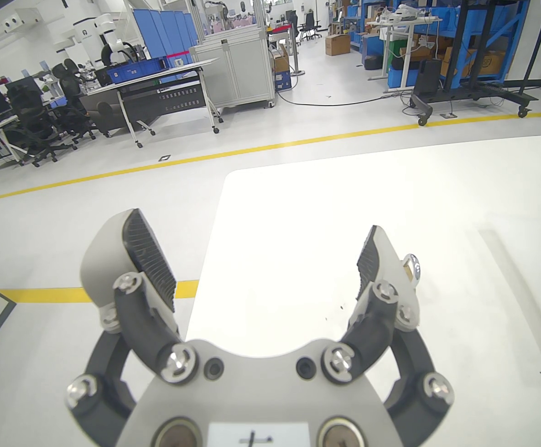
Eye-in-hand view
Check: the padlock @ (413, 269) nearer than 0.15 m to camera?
No.
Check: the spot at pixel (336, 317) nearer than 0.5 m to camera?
Yes.
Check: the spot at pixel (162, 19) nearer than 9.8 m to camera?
Yes.
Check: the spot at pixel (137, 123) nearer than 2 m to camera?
No.
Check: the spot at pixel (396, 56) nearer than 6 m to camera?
Yes.
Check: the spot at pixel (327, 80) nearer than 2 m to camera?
No.
